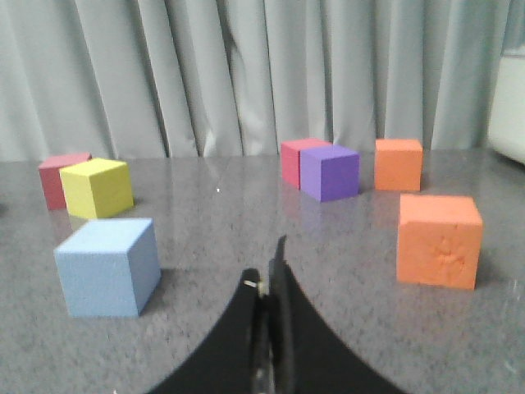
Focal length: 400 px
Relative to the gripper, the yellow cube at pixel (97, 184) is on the left.
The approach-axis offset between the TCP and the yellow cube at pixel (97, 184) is 0.375 m.
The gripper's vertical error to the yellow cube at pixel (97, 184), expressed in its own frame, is 0.103 m down.
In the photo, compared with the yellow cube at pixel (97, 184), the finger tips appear lower.
